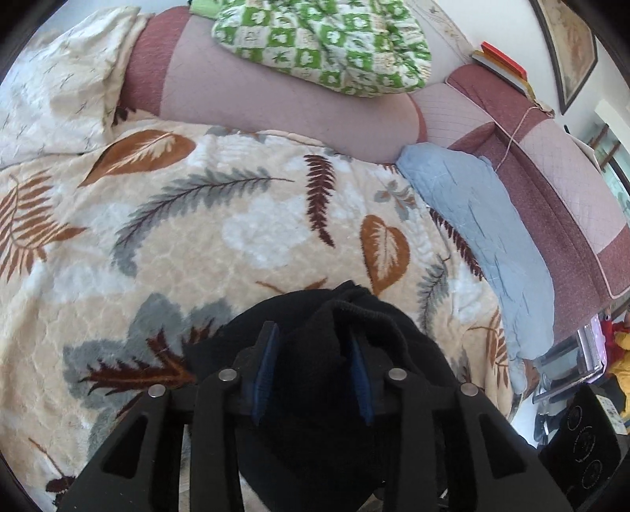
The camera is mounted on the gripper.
| distance camera to the spot at (420, 195) | 53.8 centimeters. |
| d_depth(the spot at (453, 115), the spot at (210, 78)) | 32.7 centimeters. |
| how much farther the spot at (443, 100) is than the spot at (232, 71) | 34.5 centimeters. |
| closer to camera (the spot at (380, 246) vs the spot at (208, 199)) | The spot at (208, 199). |
| the spot at (208, 199)–the spot at (232, 71) distance | 25.0 centimeters. |
